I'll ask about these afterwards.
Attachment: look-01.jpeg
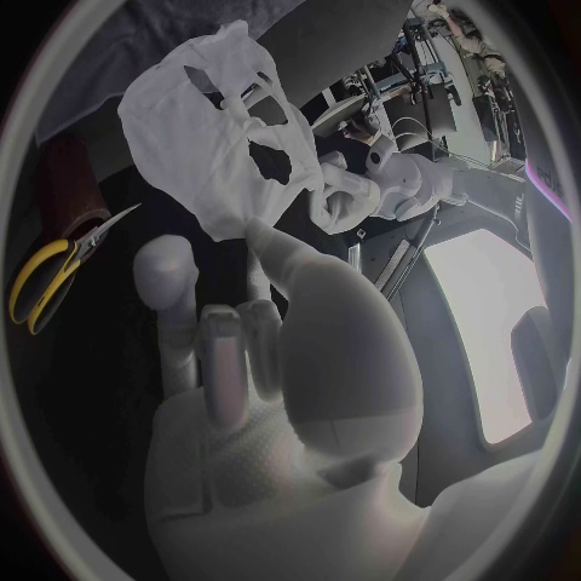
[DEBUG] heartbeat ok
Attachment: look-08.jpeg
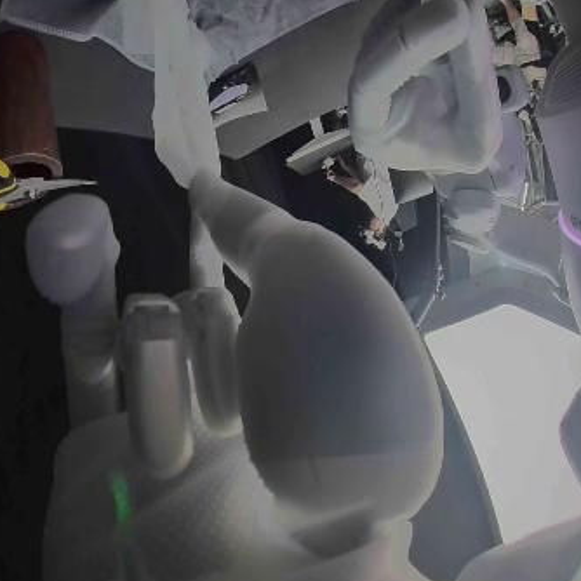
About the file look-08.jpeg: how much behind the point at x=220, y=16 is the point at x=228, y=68 around 4 inches
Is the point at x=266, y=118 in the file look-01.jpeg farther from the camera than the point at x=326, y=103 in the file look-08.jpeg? no
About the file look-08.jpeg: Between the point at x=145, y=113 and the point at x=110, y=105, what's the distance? around 3 inches
